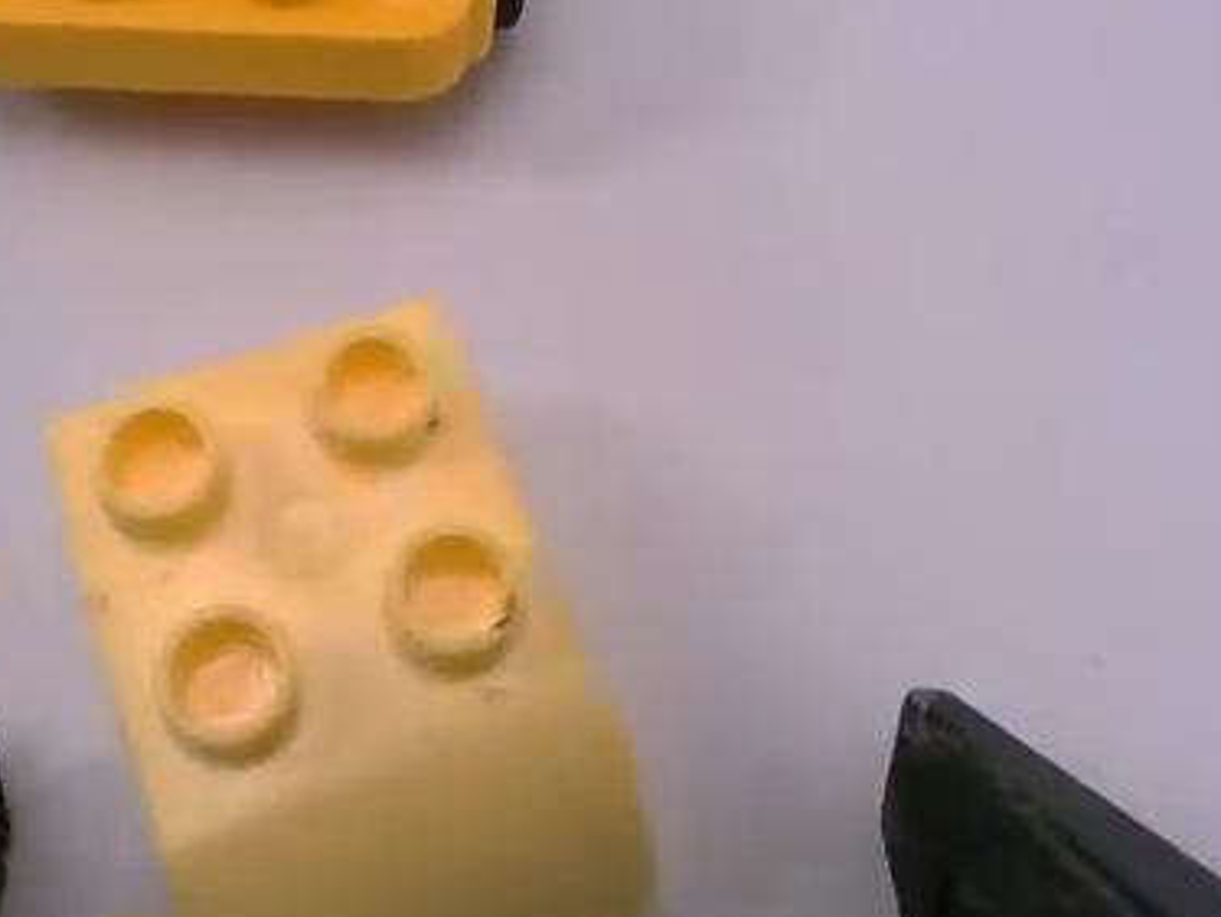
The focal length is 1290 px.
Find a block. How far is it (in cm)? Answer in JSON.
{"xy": [305, 543], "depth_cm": 9.0}
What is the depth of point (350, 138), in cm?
13.3
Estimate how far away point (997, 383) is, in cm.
12.3
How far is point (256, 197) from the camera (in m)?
0.129
